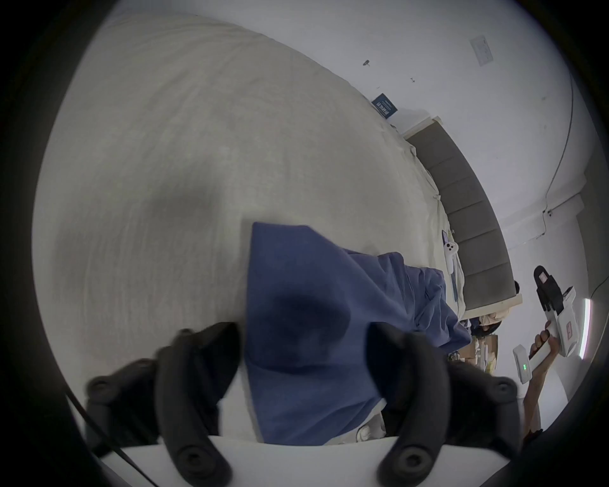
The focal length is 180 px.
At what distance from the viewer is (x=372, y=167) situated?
309 millimetres

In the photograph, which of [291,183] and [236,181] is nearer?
[236,181]

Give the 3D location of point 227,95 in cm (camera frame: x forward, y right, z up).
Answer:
(13.8, -8.4, 16.0)

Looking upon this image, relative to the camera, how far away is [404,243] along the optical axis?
0.301 m

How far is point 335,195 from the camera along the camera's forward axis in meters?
0.196

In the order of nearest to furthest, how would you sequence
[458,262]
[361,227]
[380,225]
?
[361,227]
[380,225]
[458,262]

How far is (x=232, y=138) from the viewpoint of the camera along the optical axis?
12.9cm

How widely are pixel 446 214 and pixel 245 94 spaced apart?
98.9 cm

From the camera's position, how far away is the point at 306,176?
17.5 cm

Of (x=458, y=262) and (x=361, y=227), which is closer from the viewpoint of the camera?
(x=361, y=227)

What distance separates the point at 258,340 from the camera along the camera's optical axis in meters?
0.106

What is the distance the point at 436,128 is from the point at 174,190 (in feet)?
4.512

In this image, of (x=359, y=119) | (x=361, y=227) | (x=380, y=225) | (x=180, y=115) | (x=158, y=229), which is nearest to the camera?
(x=158, y=229)

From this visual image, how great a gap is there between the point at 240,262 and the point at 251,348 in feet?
0.190

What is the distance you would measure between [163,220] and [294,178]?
117 mm

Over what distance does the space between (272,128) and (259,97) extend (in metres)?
0.060

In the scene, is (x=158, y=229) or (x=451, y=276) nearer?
(x=158, y=229)

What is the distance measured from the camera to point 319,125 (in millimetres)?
233

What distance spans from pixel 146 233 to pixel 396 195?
1.357 feet

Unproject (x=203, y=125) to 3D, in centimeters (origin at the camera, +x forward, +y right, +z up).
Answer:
(11.3, -8.5, 9.9)

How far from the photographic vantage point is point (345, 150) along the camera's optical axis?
260mm

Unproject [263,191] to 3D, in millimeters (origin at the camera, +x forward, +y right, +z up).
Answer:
(135, -33, 41)

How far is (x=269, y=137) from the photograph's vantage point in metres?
0.157
